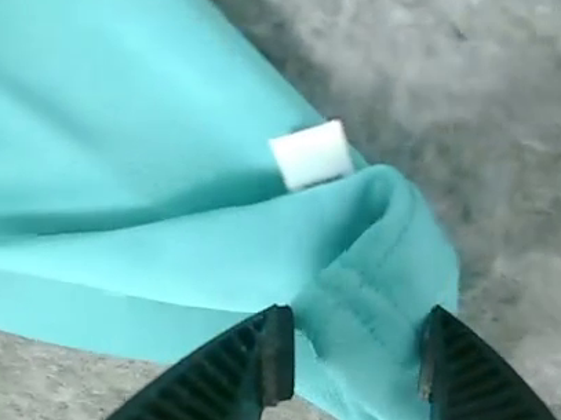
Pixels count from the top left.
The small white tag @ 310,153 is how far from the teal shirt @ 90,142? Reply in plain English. The distance from the teal shirt @ 90,142 to the small white tag @ 310,153 is 45 millimetres.
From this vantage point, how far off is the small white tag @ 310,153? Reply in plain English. Along the camera's viewing axis, the small white tag @ 310,153 is 125 millimetres out.
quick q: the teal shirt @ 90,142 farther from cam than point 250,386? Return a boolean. true
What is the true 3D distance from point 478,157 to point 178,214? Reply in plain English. The 3D distance between point 478,157 and point 178,214 comes to 66 millimetres.
